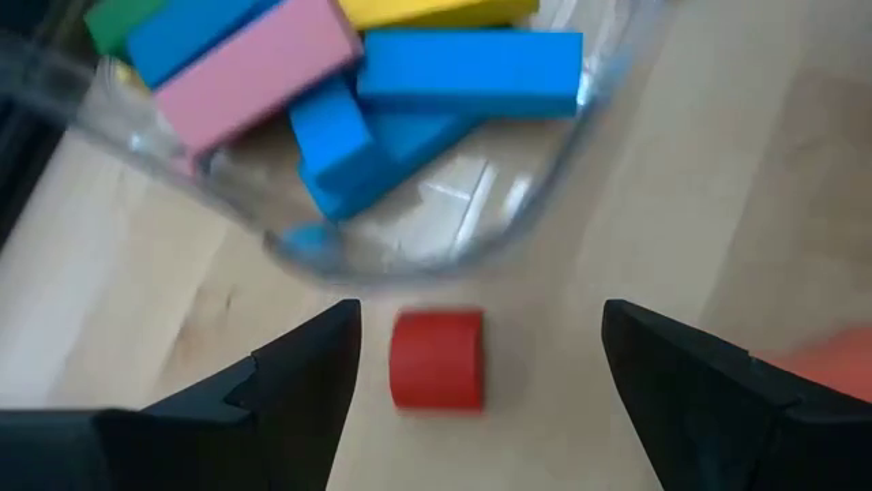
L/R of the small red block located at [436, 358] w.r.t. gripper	Left
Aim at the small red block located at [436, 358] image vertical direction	Down
